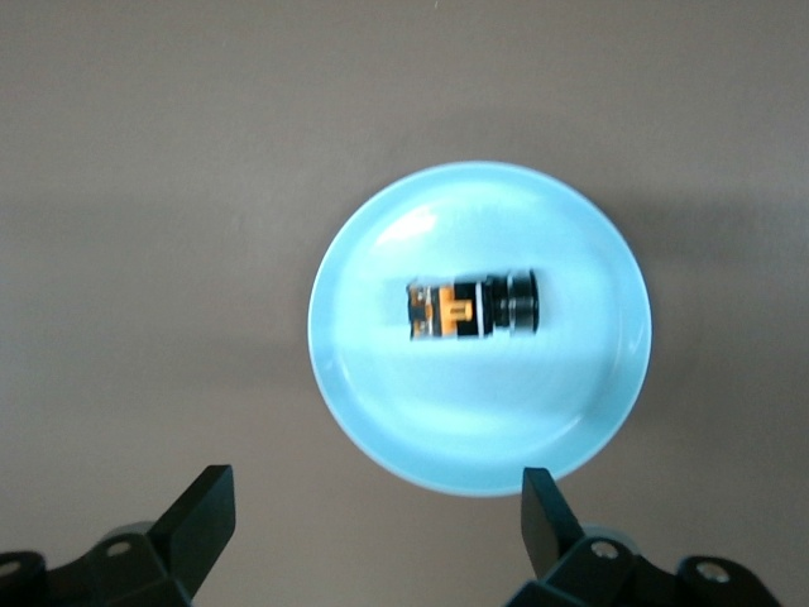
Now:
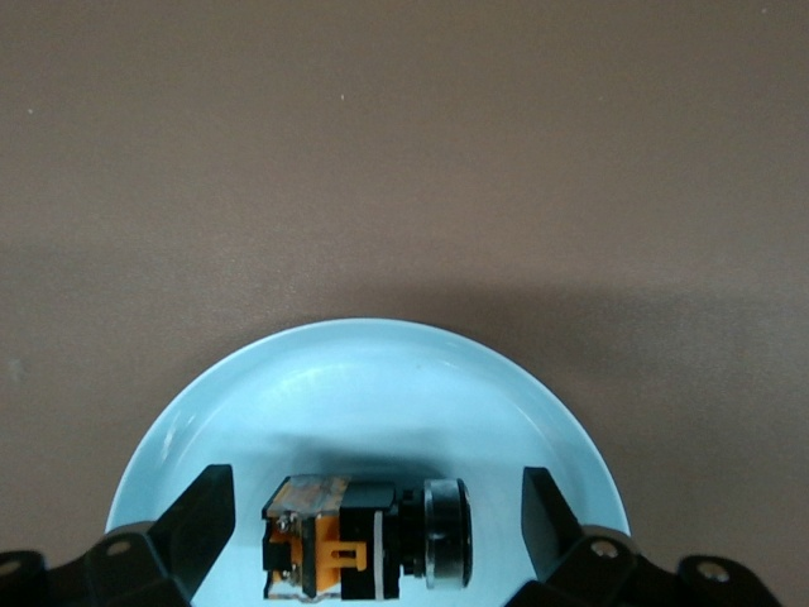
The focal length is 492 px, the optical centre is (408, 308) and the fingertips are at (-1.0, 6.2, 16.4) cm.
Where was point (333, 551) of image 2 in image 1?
[451, 309]
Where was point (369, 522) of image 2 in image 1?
[473, 290]
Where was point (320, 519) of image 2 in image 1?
[442, 289]
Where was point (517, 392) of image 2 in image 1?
[580, 218]
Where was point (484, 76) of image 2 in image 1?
out of view
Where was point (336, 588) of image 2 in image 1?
[454, 333]
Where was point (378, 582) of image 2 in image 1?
[480, 327]
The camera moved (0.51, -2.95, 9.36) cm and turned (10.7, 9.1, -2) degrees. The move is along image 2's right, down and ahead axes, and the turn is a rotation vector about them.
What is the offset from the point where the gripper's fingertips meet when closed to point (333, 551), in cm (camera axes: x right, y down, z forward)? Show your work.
In image 1: (451, 309)
Lens distortion: small
Corrected for the turn = (451, 309) rotated by (-10.7, -9.1, 2) degrees = (371, 402)
Parallax in y = 402 − 551 = -149 px
Pixels from centre = 402 − 308 = 94 px
Depth = (focal length × move down − pixels from centre × move ahead) ÷ parallax = (492 × (-2.95) − 94 × 9.36) ÷ (-149) = (-1451.4 − 879.84) ÷ (-149) = -2331.24 ÷ (-149) = 15.6 cm
Right of the camera = (x − centre x) × depth ÷ focal length = (333 − 408) × 15.6 ÷ 492 = -2.4 cm
Down from the camera = (y − centre y) × depth ÷ focal length = (551 − 308) × 15.6 ÷ 492 = 7.7 cm
From the fingertips = (right, down, depth) − fingertips = (-2.4, 7.7, 15.6) − (-1.0, 6.2, 16.4) = (-1.4, 1.5, -0.8) cm
Would the fingertips close on that exact spot? maybe
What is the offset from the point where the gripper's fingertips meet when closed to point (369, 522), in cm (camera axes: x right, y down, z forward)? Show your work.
In image 1: (473, 290)
Lens distortion: small
Corrected for the turn = (473, 290) rotated by (-10.7, -9.1, 2) degrees = (394, 383)
Parallax in y = 383 − 522 = -139 px
Pixels from centre = 383 − 308 = 75 px
Depth = (focal length × move down − pixels from centre × move ahead) ÷ parallax = (492 × (-2.95) − 75 × 9.36) ÷ (-139) = (-1451.4 − 702) ÷ (-139) = -2153.4 ÷ (-139) = 15.5 cm
Right of the camera = (x − centre x) × depth ÷ focal length = (369 − 408) × 15.5 ÷ 492 = -1.2 cm
Down from the camera = (y − centre y) × depth ÷ focal length = (522 − 308) × 15.5 ÷ 492 = 6.7 cm
From the fingertips = (right, down, depth) − fingertips = (-1.2, 6.7, 15.5) − (-1.0, 6.2, 16.4) = (-0.2, 0.5, -0.9) cm
Would the fingertips close on that exact spot? yes
